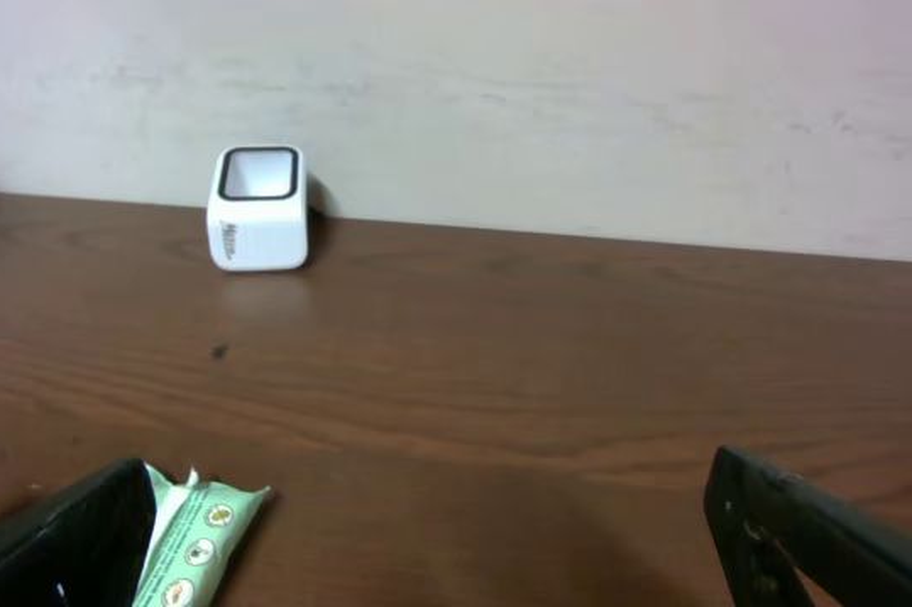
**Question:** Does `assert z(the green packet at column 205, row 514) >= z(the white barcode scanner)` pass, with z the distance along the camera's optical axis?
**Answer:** No.

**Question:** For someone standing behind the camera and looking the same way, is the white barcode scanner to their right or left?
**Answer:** Left.

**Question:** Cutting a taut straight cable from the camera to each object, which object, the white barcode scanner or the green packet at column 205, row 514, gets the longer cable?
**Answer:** The white barcode scanner.

